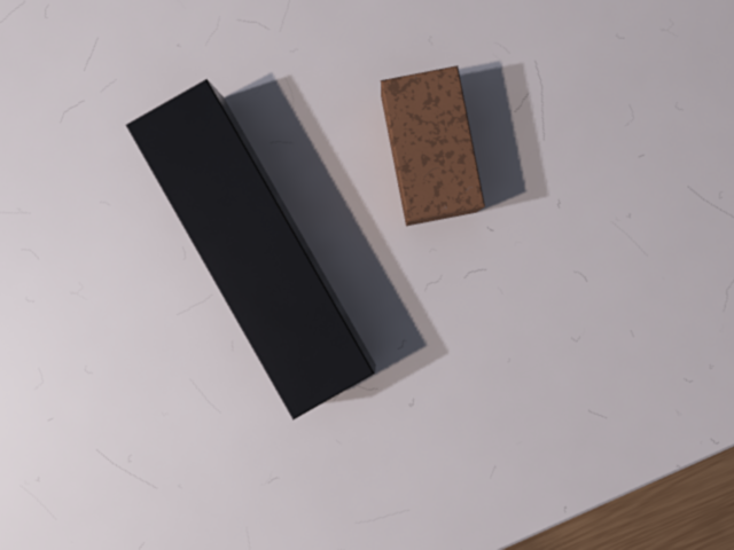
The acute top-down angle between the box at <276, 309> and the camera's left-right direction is 60°.
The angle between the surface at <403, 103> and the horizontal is 0°.
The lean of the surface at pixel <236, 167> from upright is 90°.
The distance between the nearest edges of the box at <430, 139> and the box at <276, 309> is 43 mm.
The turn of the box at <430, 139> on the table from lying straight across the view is 79°.
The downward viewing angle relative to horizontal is 88°.
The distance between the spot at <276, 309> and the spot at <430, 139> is 96 mm.
